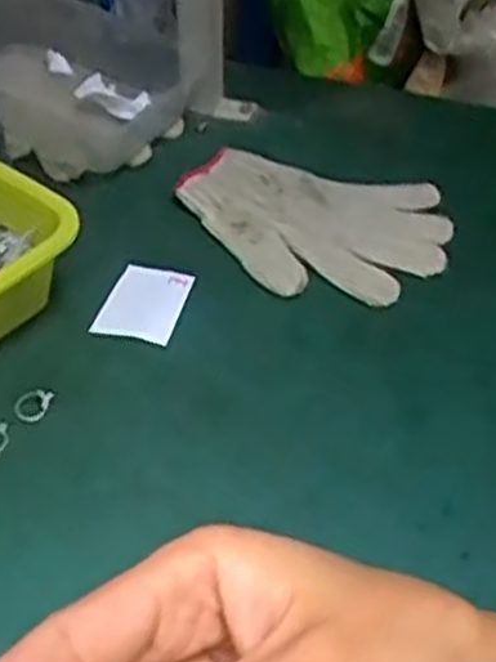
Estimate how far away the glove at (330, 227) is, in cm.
70.9
